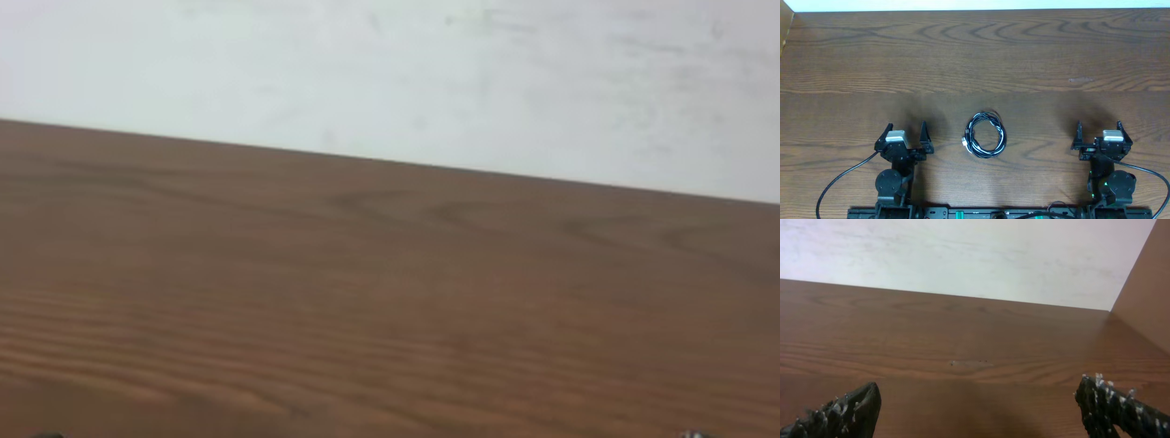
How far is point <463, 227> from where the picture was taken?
519 mm
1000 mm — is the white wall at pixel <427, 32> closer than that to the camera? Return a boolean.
true
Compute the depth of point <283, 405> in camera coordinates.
318 mm
